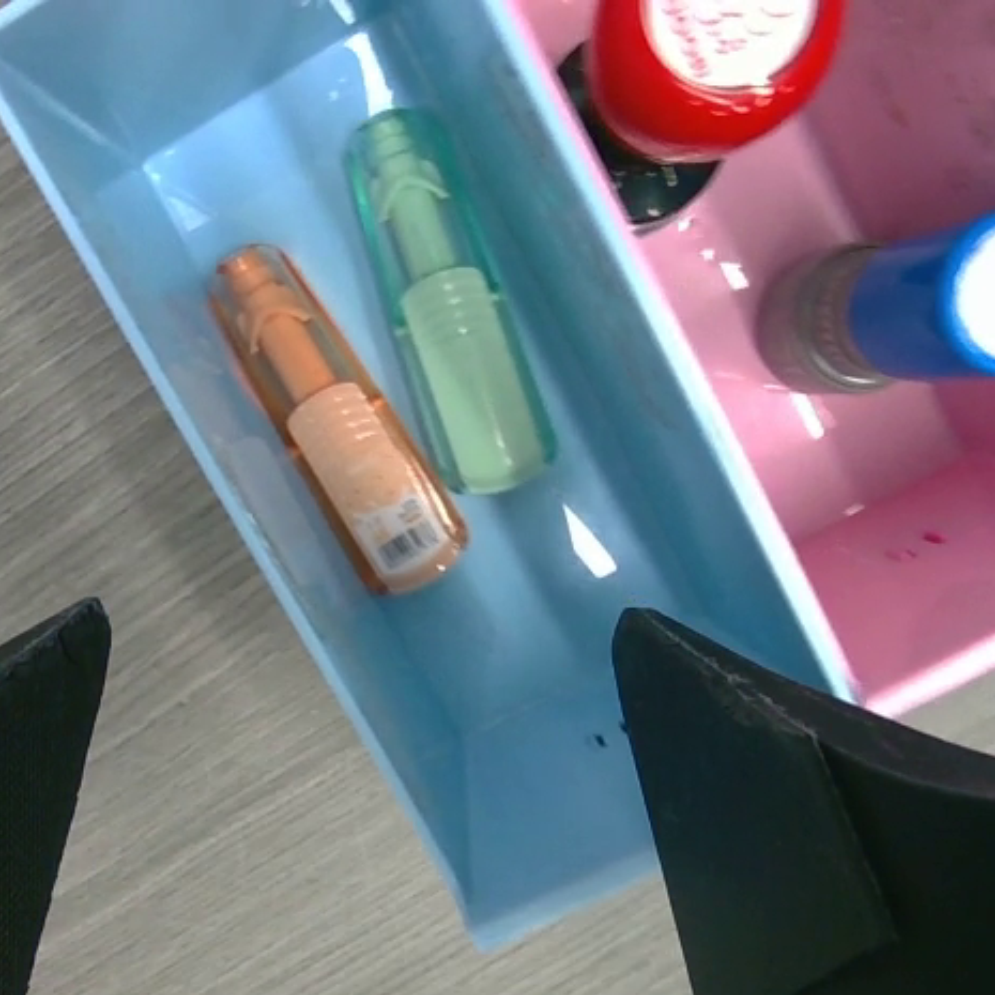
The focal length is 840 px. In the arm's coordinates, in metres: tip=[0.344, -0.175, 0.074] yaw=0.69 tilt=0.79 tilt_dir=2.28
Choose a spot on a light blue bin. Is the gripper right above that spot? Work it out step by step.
Light blue bin: at (180, 129)
Where the gripper would land: (377, 582)
Error right in the image ≈ -0.044 m
Error up in the image ≈ 0.102 m
Image right, in the arm's axes = (cos(yaw), sin(yaw)) = (cos(0.69), sin(0.69)) = (0.771, 0.637)
Image up, in the arm's axes = (-sin(yaw), cos(yaw)) = (-0.637, 0.771)
Move = error right × image right + error up × image up = -0.044 × (0.771, 0.637) + 0.102 × (-0.637, 0.771) = (-0.099, 0.051) m
New position = tip + move = (0.344, -0.175) + (-0.099, 0.051) = (0.245, -0.124) m
Distance to move = √((-0.099)² + 0.051²) = 0.111 m
Lined up (within 0.02 m)? 0.111 ≥ 0.02, so no
